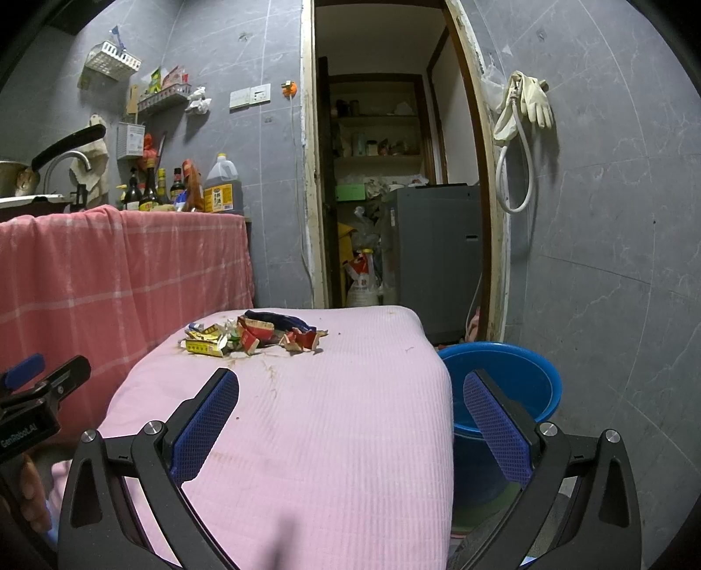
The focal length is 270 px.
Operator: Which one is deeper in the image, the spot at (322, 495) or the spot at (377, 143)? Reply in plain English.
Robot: The spot at (377, 143) is further.
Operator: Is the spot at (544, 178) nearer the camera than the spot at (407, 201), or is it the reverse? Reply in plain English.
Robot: The spot at (544, 178) is closer.
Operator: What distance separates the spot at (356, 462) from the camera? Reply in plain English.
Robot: It's 177 mm away.
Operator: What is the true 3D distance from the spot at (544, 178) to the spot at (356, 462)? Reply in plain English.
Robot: Estimated: 1017 mm.
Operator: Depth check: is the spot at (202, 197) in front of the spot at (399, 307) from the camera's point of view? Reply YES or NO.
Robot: NO
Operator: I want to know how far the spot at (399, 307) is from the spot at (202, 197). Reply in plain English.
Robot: About 743 mm apart.
